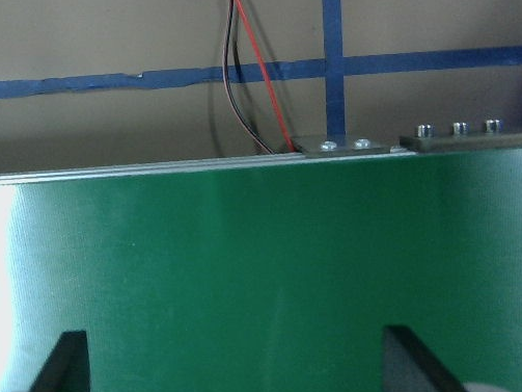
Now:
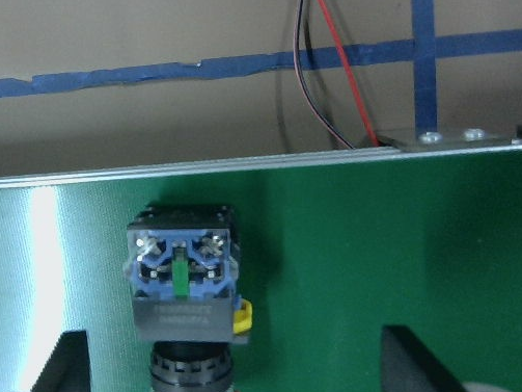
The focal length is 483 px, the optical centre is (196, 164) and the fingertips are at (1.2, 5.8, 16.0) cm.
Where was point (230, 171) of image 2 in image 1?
[166, 174]
